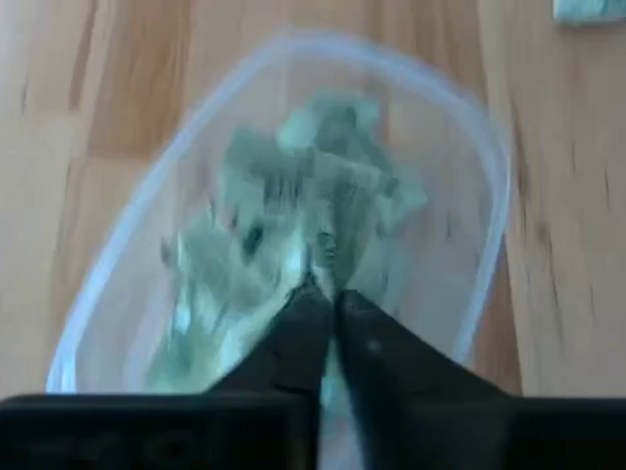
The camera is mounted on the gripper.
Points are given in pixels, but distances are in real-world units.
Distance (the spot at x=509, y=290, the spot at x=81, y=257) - 16.4 centimeters
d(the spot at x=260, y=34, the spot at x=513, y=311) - 15.7 centimeters
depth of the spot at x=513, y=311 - 16.1 centimeters
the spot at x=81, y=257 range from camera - 15.7 centimeters
